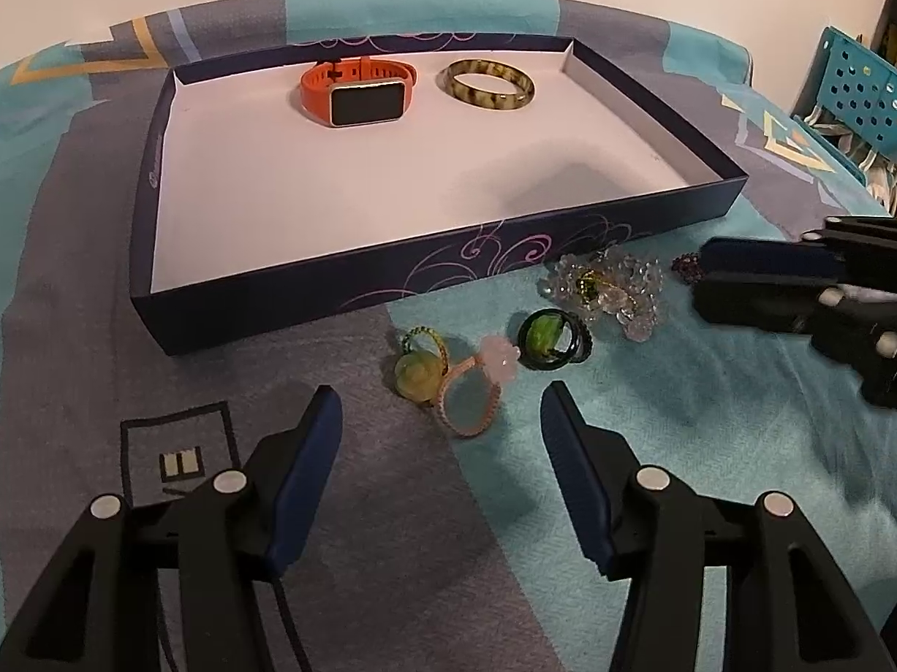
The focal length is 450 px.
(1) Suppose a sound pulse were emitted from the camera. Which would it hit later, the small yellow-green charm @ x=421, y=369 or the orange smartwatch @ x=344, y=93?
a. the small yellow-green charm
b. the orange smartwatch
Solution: b
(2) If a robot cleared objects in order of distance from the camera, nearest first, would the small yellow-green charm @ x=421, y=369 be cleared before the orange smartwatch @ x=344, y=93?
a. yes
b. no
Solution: a
